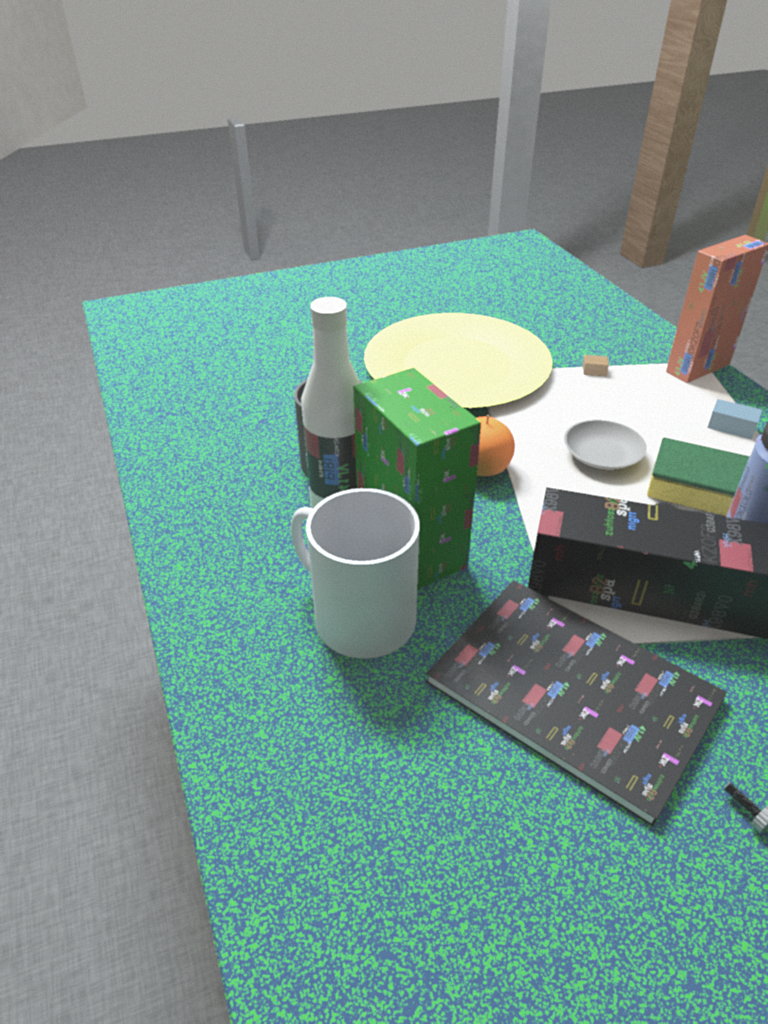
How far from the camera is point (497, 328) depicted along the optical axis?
3.515 ft

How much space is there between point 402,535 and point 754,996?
1.293ft

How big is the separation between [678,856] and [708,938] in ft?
0.17

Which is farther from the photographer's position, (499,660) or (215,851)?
(499,660)

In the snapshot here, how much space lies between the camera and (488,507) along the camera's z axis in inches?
31.57

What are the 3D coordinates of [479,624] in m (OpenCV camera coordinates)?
(0.083, 0.098, 0.665)

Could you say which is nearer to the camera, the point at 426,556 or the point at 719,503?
the point at 426,556

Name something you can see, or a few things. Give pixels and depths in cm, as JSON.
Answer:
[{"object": "plate", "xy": [463, 356], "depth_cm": 102.8}]

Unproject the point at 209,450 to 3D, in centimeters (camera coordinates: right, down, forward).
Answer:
(-20.1, -7.1, 88.1)

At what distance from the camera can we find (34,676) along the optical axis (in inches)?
60.08

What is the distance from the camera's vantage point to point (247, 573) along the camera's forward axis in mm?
730

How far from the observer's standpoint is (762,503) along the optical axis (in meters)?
0.66

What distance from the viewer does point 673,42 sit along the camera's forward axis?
8.411ft

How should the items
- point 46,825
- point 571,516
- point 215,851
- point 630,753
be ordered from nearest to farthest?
1. point 215,851
2. point 630,753
3. point 571,516
4. point 46,825

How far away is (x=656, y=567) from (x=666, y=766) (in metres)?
0.17

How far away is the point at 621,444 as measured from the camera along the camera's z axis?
2.866 feet

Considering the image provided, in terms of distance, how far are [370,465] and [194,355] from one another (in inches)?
18.23

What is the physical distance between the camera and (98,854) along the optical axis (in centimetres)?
125.4
